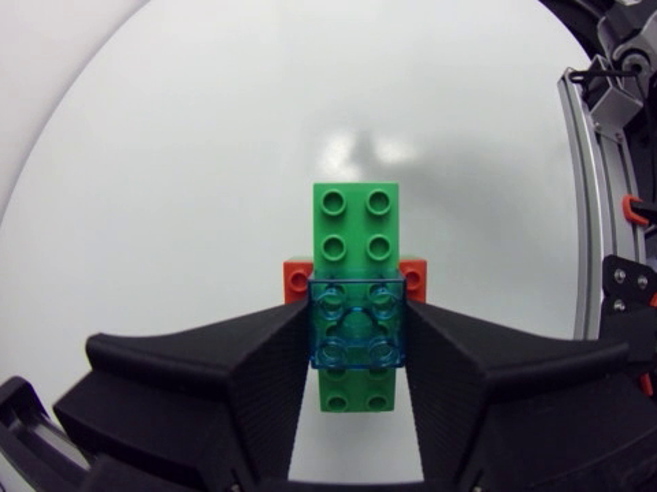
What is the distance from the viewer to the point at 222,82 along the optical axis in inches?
13.48

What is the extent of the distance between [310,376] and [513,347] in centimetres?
21.6

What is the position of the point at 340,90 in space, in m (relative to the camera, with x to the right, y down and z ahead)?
(0.011, -0.175, 0.320)

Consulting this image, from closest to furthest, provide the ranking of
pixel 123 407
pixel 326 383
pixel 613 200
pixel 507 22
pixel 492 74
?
pixel 123 407, pixel 326 383, pixel 613 200, pixel 492 74, pixel 507 22

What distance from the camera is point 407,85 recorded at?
12.50 inches

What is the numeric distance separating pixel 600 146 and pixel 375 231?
12.90 inches

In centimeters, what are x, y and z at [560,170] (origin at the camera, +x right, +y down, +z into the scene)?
(26.0, -8.1, 27.1)

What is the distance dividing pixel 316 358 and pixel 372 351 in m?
0.020

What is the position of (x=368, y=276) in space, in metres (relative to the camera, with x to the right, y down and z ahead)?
(0.015, 0.011, 0.113)

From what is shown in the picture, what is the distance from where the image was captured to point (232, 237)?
280 mm

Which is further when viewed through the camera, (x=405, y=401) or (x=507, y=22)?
(x=507, y=22)

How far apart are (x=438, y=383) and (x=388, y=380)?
0.052m

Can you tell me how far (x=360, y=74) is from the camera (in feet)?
1.073

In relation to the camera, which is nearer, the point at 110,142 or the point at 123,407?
the point at 123,407

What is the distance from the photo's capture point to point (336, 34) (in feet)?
1.164

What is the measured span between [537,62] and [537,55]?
22mm

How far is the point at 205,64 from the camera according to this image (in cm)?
35.8

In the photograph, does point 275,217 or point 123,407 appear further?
point 275,217

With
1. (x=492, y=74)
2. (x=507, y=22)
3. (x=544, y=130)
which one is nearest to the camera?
(x=544, y=130)

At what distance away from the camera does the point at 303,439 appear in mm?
225

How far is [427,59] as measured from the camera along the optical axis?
1.082ft

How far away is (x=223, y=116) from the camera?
1.060ft

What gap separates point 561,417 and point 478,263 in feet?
0.799
